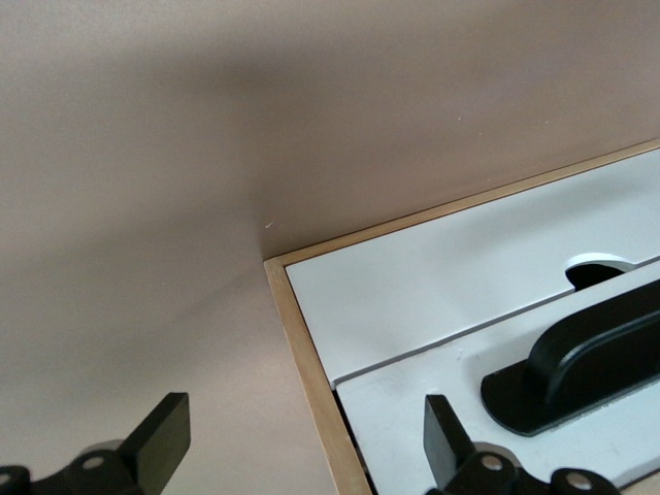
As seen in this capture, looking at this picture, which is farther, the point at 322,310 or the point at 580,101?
the point at 580,101

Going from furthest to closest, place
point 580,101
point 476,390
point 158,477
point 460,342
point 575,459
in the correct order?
point 580,101 → point 460,342 → point 476,390 → point 575,459 → point 158,477

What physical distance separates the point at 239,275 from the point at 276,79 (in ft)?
0.425

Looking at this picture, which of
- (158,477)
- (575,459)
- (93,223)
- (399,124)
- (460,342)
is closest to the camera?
(158,477)

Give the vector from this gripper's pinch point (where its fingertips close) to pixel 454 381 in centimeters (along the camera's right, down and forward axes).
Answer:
(6.6, -0.2, 2.0)

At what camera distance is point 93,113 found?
19.8cm

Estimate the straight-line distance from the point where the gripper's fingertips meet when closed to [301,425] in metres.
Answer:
0.251

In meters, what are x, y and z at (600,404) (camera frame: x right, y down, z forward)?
(0.111, 0.063, 0.164)

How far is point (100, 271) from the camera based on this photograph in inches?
9.51

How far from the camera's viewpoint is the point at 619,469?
14.7 cm

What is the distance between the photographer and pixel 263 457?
15.64 inches

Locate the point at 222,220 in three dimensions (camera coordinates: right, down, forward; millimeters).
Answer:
(-70, -20, 250)

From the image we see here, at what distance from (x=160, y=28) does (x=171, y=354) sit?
8.34 inches

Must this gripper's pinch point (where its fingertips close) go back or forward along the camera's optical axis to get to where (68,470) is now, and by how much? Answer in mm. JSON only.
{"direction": "back", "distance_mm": 62}

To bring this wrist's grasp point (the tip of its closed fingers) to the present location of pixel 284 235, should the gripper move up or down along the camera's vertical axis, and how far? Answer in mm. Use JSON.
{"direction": "up", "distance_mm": 73}

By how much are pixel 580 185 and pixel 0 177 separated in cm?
37.1

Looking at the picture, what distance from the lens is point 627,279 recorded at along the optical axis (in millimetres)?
218

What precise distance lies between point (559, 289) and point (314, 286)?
0.143m

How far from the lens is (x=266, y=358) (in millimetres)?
326

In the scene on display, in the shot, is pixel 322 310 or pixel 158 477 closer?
pixel 158 477

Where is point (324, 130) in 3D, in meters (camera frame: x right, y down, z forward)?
(-0.005, -0.073, 0.241)

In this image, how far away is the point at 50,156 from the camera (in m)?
0.201

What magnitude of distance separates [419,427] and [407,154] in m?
0.173

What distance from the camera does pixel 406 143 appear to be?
10.39 inches

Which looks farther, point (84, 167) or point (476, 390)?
point (84, 167)

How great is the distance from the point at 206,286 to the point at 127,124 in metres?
0.113

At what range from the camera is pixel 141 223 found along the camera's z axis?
234mm
